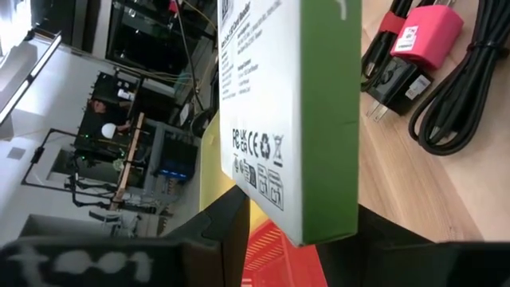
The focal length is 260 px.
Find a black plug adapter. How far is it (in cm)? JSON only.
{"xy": [404, 82], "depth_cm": 20.7}
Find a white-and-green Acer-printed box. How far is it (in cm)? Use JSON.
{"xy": [289, 40], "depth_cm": 5.5}
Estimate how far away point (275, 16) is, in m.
0.06
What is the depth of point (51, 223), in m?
3.45
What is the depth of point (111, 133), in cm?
343.6
